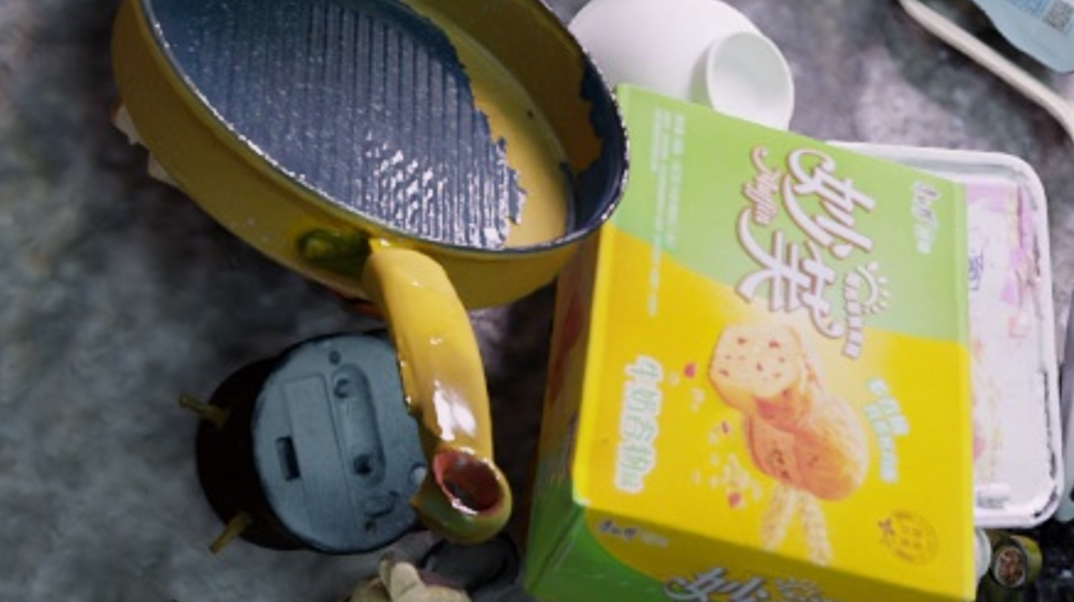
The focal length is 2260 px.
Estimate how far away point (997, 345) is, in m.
1.00
